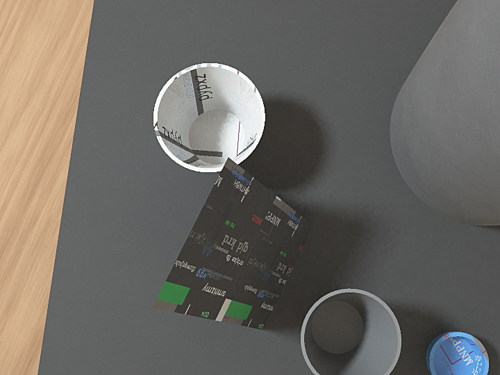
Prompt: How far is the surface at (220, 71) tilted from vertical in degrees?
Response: 10°

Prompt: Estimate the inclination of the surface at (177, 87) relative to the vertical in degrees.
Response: 10°

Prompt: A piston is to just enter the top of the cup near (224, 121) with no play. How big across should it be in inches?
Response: 2.2 in

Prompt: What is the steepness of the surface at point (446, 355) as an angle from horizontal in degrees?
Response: 0°

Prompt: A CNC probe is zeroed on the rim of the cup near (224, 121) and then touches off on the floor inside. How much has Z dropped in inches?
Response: 2.0 in

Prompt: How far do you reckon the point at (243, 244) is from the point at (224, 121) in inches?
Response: 4.0 in

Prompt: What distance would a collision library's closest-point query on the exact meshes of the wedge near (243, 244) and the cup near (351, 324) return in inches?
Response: 0.9 in

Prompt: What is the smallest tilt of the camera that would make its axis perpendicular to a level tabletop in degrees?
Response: 7°

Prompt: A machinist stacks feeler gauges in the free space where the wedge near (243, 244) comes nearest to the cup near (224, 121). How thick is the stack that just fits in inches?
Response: 0.2 in

